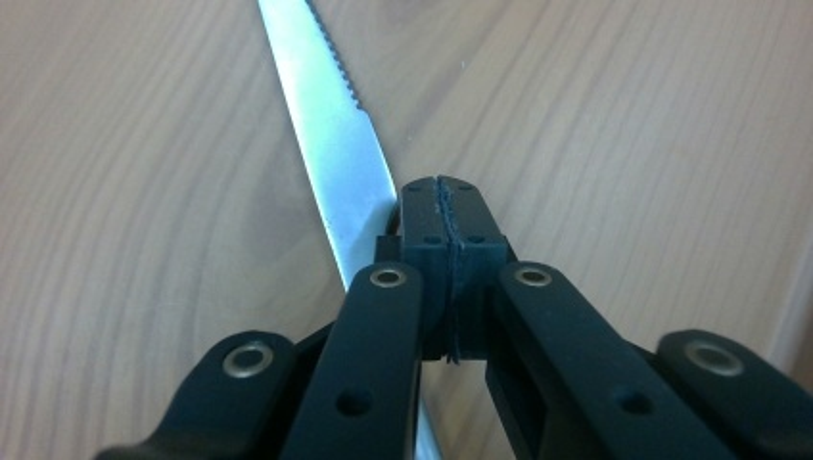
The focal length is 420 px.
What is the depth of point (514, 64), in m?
0.119
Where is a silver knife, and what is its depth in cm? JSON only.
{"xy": [346, 163], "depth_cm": 11.3}
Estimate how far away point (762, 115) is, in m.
0.119
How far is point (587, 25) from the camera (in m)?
0.120
